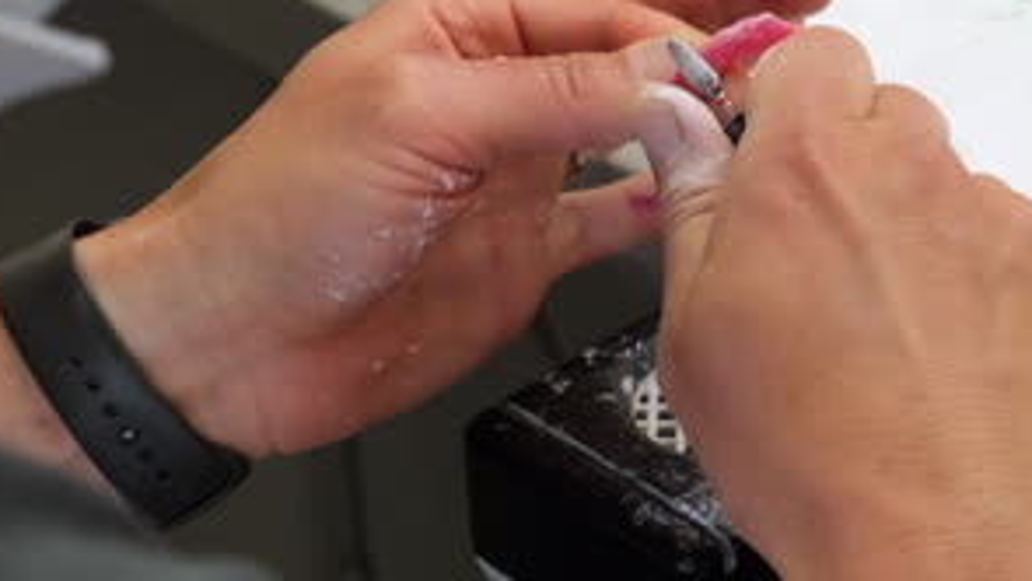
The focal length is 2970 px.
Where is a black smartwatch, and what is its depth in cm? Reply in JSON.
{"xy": [106, 386], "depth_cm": 68.3}
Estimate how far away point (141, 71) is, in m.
0.91
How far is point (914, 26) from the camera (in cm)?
74.9
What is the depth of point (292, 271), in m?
0.68
